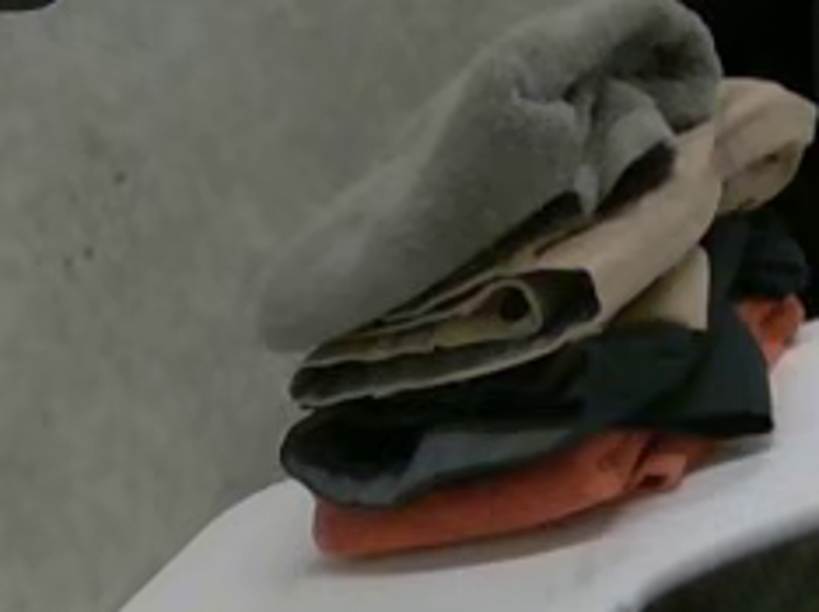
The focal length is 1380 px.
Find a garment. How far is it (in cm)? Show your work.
Position in the image: (589, 85)
Edges: (274, 347), (686, 10)
Size in the image = √((686 − 274)² + (347 − 10)²) = 532 px
Actual size ≈ 24.5 cm
Depth = focal length × actual size / size in the image = 1380 × 24.5 / 532 = 63.6 cm
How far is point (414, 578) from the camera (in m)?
0.690
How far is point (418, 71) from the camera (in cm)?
135.5
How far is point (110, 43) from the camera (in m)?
1.033
